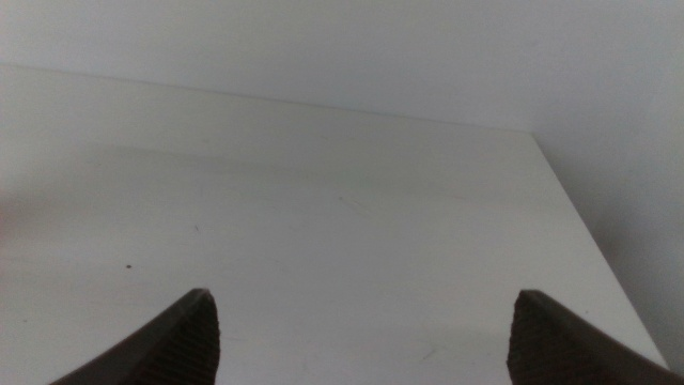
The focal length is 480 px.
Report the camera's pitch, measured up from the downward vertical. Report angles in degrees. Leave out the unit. 60
